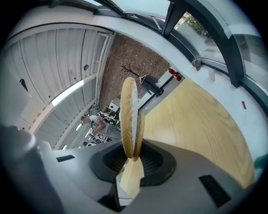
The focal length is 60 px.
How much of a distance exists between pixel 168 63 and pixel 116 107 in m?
2.868

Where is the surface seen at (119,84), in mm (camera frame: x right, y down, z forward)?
(-692, -1112, 2856)

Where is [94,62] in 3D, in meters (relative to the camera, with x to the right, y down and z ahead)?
(-1.652, -1.919, 2.036)

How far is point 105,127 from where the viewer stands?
56.29 inches

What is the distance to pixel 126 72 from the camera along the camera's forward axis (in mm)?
2393

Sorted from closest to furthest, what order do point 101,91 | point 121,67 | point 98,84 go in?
1. point 121,67
2. point 98,84
3. point 101,91

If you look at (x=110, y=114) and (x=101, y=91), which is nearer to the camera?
(x=101, y=91)

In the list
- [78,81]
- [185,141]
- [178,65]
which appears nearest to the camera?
[185,141]

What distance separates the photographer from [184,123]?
21.0 cm

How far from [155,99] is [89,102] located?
392.5cm

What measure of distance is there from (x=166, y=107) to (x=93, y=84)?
3.767 m

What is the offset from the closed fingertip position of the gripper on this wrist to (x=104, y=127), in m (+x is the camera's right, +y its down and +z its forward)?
(-0.731, 0.423, 1.304)

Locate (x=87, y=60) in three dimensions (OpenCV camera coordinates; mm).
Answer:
(-1687, -1721, 1645)

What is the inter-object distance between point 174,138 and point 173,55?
50.60 inches

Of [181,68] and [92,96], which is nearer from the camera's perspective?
[181,68]

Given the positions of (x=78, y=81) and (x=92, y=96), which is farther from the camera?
(x=92, y=96)

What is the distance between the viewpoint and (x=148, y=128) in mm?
437

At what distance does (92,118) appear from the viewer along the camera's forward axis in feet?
4.606

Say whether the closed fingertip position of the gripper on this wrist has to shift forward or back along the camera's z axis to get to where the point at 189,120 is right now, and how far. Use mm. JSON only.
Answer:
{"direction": "forward", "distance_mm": 92}

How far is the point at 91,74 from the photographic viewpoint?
92.64 inches

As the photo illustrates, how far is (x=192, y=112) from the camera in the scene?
199mm

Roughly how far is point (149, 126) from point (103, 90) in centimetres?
365.6

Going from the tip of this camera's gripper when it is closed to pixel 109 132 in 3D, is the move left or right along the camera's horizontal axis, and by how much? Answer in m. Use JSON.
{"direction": "left", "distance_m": 0.631}

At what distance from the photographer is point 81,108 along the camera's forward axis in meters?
3.039

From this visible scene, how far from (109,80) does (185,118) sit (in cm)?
329.5

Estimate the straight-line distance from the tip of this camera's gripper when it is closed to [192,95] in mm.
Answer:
326

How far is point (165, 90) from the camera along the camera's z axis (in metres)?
2.068
